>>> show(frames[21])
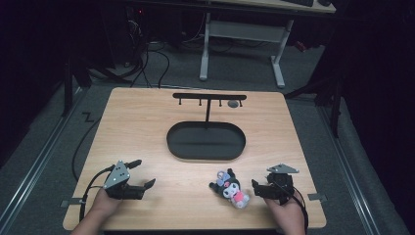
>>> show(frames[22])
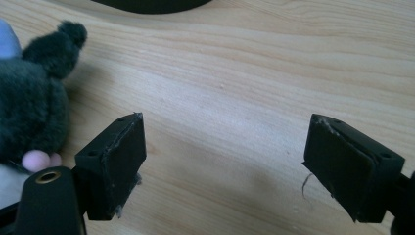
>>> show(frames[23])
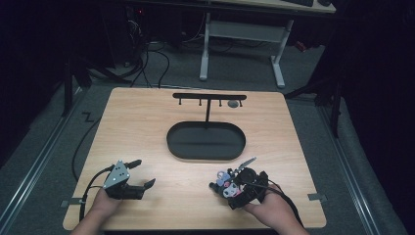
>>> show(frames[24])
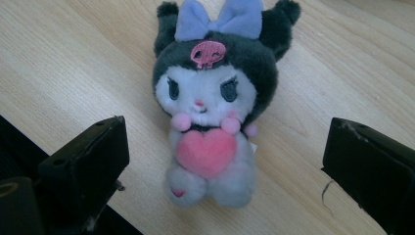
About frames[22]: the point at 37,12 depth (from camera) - 17 centimetres.
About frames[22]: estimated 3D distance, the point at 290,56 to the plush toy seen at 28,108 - 16 centimetres.
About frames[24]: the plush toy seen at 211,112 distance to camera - 11 centimetres.
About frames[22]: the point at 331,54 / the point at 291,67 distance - 3 centimetres.
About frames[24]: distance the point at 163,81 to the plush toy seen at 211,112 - 3 centimetres.
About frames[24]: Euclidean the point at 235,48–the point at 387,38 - 13 centimetres.
